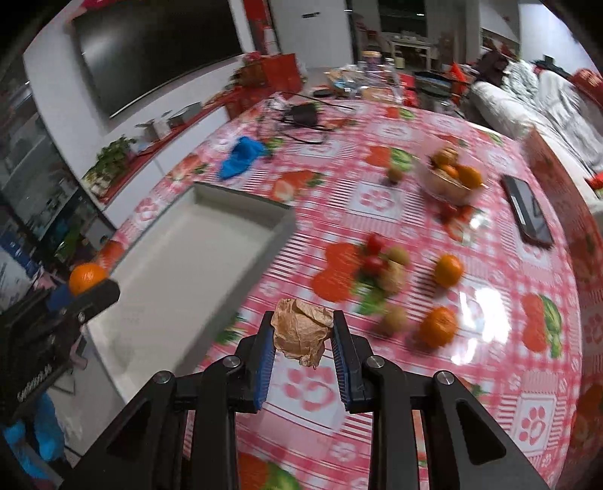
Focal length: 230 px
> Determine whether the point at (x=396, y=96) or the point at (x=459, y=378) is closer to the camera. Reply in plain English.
The point at (x=459, y=378).
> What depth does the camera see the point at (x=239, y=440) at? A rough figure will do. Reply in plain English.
Close to 0.15 m.
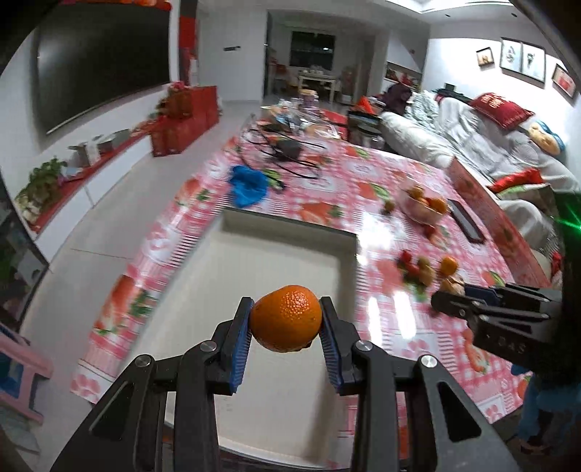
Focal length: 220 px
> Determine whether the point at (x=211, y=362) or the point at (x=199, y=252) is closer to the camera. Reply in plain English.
The point at (x=211, y=362).
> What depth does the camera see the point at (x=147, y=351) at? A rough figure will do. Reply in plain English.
Close to 0.19 m.
